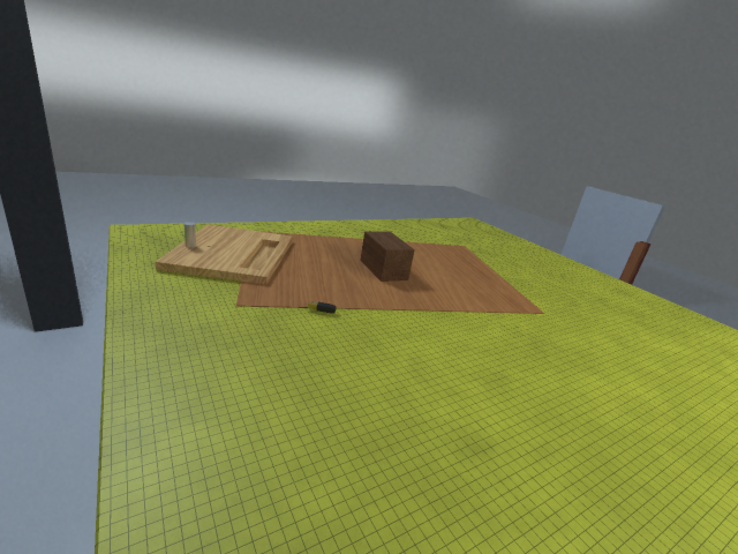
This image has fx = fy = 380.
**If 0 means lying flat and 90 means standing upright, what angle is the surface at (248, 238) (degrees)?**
0 degrees

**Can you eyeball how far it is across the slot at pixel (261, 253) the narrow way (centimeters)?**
3.0cm

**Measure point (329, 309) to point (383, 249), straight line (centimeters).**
15.2cm

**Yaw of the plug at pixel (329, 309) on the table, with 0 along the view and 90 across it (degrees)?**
88 degrees

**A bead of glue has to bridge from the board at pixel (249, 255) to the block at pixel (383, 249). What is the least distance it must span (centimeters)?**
12.8cm

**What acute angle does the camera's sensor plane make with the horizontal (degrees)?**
66 degrees

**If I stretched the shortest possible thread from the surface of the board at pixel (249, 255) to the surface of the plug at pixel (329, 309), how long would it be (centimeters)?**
8.1cm

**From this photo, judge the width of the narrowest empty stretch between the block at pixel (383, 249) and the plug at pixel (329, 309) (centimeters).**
12.8cm

